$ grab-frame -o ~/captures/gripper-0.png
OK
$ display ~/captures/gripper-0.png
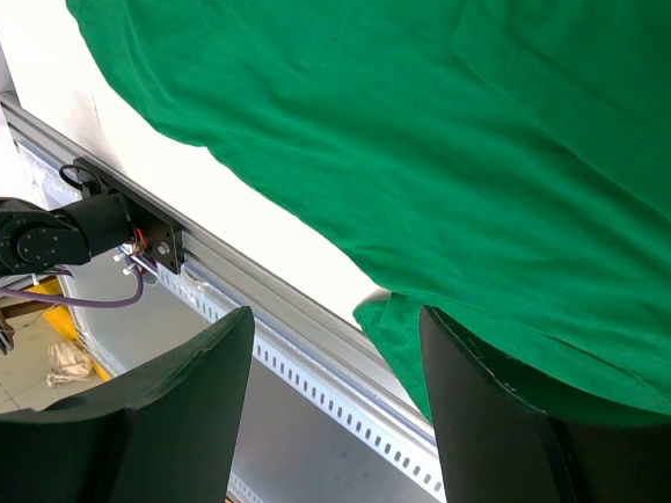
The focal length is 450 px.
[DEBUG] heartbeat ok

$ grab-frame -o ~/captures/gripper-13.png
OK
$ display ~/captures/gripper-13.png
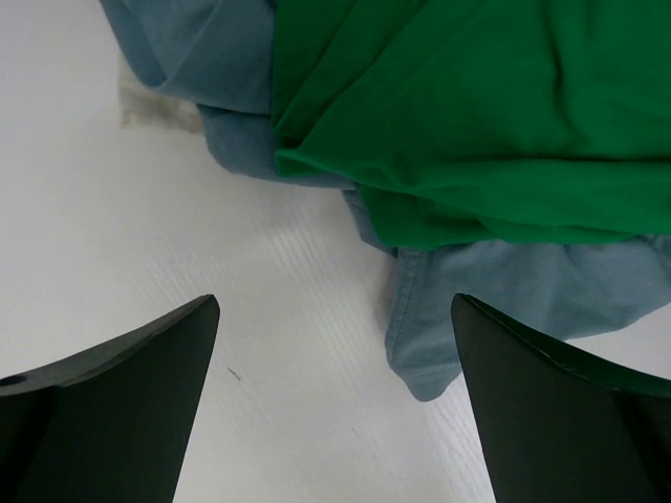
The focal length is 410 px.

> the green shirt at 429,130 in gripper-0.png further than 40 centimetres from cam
no
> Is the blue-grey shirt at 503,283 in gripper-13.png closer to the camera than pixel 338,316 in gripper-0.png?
yes
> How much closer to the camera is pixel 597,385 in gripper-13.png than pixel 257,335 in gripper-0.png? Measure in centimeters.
39.5 centimetres
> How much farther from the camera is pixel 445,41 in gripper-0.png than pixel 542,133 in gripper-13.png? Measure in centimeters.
3.5 centimetres
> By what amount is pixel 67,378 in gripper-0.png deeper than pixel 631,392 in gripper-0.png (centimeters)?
253.6 centimetres
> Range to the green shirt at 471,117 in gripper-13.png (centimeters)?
18.3 centimetres
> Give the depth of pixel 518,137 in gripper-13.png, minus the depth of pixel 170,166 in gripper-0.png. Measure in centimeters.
-25.4 centimetres
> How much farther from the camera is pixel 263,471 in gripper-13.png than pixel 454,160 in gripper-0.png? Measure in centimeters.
8.0 centimetres
